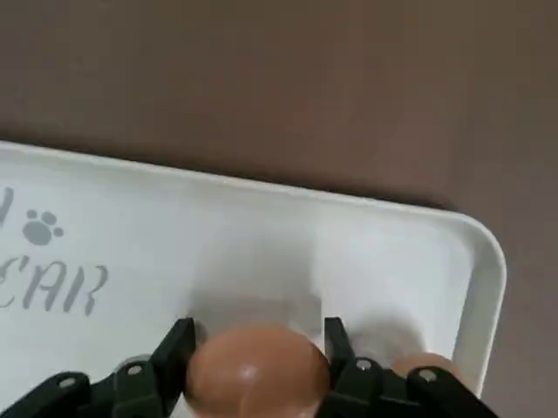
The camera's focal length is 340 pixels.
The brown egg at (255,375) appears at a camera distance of 11.9 centimetres.
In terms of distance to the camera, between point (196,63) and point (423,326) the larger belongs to point (423,326).
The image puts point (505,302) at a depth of 17.4 centimetres.
